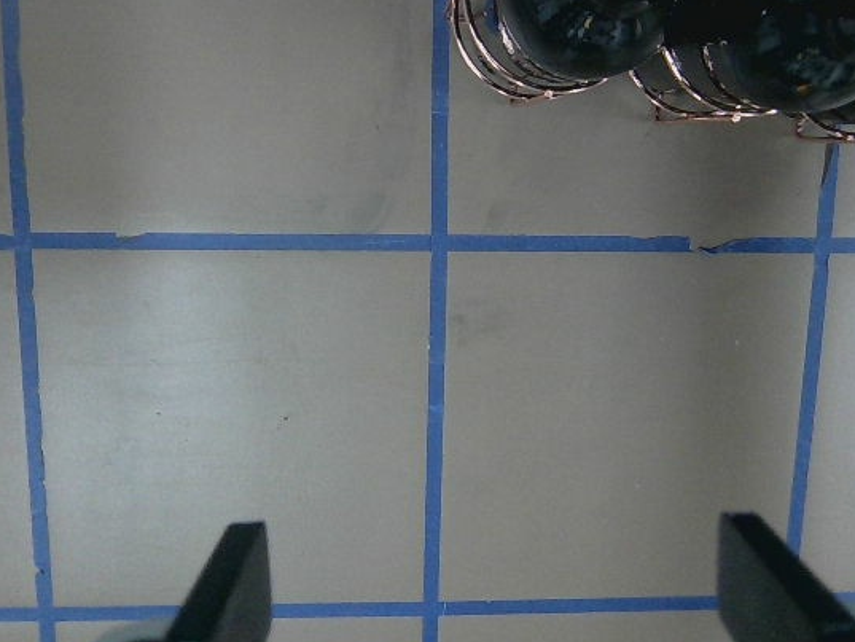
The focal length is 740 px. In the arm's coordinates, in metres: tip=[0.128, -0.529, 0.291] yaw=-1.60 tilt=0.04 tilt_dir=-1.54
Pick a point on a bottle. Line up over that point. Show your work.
Bottle: at (800, 26)
Where the gripper would land: (434, 315)
Gap right in the image ≈ 0.126 m
Gap up in the image ≈ 0.131 m
Image right, in the arm's axes = (cos(yaw), sin(yaw)) = (cos(-1.60), sin(-1.60)) = (-0.029, -1.000)
Image up, in the arm's axes = (-sin(yaw), cos(yaw)) = (1.000, -0.029)
Move = gap right × image right + gap up × image up = 0.126 × (-0.029, -1.000) + 0.131 × (1.000, -0.029) = (0.127, -0.130) m
New position = tip + move = (0.128, -0.529) + (0.127, -0.130) = (0.255, -0.659) m
Length of the move = √(0.127² + (-0.130)²) = 0.182 m
Lined up before moving (within 0.02 m)? 0.182 ≥ 0.02, so no
